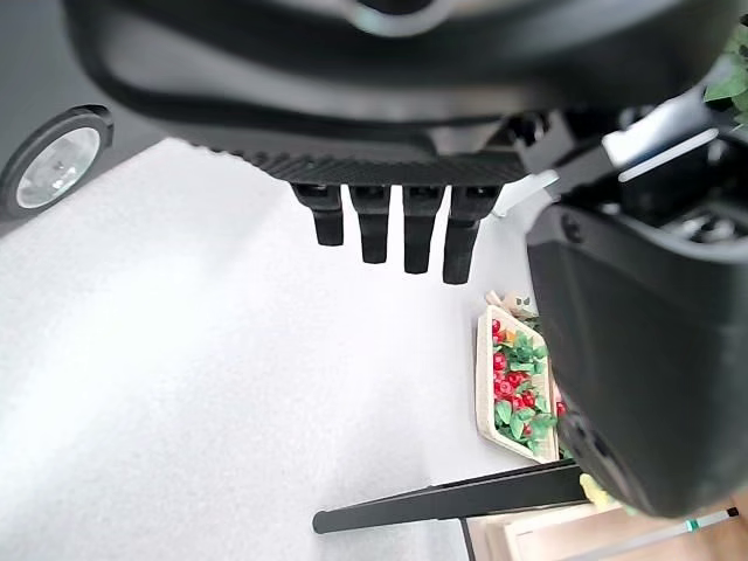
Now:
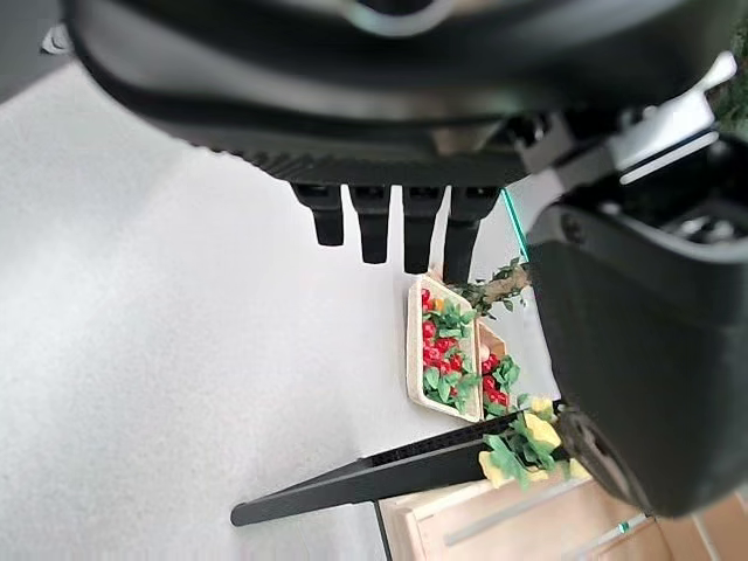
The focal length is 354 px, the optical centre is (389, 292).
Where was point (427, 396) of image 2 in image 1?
[498, 431]
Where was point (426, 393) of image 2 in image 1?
[497, 427]
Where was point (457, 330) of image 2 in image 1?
[530, 364]
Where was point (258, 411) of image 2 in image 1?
[339, 424]
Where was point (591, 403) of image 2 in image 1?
on the gripper
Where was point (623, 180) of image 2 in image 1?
on the gripper
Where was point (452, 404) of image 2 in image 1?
[525, 444]
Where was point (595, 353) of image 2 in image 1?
on the gripper
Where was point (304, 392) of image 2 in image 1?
[380, 411]
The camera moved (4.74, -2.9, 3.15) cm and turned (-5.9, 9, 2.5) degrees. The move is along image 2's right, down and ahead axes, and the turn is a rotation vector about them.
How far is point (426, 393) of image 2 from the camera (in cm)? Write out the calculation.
In image 1: (497, 427)
Lens distortion: small
Corrected for the turn = (497, 427) rotated by (5.9, -9, -2.5) degrees = (441, 379)
Disparity in x = 441 - 426 = 15 px
Pixels from centre = 441 - 389 = 52 px
Depth = (focal length * move right - pixels from centre * move ahead) / disparity = (354 * 4.74 - 52 * 3.15) / 15 = (1677.96 - 163.8) / 15 = 1514.16 / 15 = 100.9 cm
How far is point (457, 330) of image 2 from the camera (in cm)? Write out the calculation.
In image 1: (530, 364)
Lens distortion: small
Corrected for the turn = (530, 364) rotated by (5.9, -9, -2.5) degrees = (469, 319)
Disparity in x = 469 - 457 = 12 px
Pixels from centre = 469 - 389 = 80 px
Depth = (focal length * move right - pixels from centre * move ahead) / disparity = (354 * 4.74 - 80 * 3.15) / 12 = (1677.96 - 252) / 12 = 1425.96 / 12 = 118.8 cm
